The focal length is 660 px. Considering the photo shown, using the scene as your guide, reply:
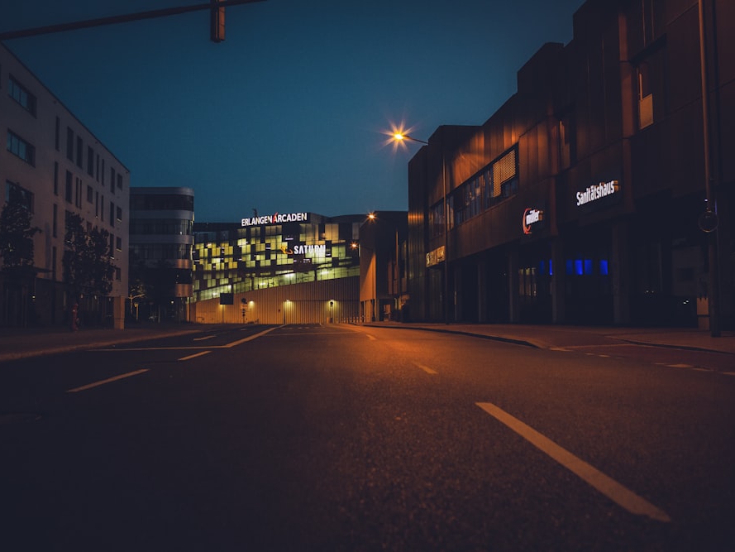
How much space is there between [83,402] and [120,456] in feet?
9.42

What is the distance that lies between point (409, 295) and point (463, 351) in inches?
2066

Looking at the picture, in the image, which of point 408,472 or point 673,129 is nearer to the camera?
point 408,472

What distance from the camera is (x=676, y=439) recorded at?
15.8 feet

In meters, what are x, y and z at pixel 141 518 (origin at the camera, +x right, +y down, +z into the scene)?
(-1.07, 1.14, 3.11)

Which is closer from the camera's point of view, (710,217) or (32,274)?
(710,217)

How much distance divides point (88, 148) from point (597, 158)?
157ft

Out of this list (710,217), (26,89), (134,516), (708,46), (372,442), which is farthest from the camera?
(26,89)

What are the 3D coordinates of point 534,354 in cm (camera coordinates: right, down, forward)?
(349, 164, 1388)

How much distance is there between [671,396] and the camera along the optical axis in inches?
279

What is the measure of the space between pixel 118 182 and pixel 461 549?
74057 mm

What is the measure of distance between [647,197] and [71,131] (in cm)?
4778

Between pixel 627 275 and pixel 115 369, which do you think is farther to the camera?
pixel 627 275

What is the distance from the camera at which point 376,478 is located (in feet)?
12.4

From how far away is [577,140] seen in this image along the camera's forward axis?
29.7 meters

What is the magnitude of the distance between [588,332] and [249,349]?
1282cm

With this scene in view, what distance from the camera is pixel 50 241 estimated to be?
4973 centimetres

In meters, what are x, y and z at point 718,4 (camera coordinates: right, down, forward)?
(10.91, -8.42, 20.72)

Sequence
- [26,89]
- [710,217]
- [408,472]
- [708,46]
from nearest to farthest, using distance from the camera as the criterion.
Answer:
[408,472] < [710,217] < [708,46] < [26,89]

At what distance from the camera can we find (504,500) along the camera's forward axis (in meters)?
3.34

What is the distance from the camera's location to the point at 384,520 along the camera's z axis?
3.05 metres

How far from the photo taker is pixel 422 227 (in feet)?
202

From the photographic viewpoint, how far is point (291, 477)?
380 cm
